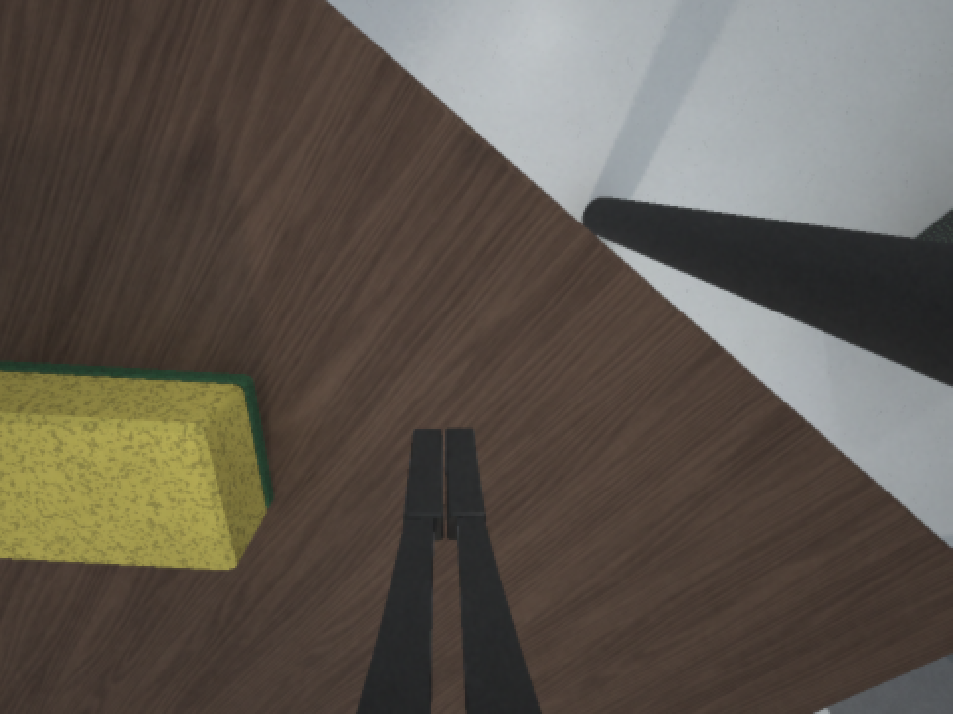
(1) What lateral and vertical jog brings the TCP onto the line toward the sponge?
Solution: Left: 10.2 cm, then down: 1.0 cm
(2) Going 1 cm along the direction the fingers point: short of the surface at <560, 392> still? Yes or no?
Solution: Yes
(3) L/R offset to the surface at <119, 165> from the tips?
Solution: Left: 9.4 cm
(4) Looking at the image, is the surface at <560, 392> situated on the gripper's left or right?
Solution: Right
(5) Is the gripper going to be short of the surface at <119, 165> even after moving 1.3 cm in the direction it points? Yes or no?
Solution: Yes
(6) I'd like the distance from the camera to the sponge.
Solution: 11.2 cm
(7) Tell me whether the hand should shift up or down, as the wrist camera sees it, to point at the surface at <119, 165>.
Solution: Up
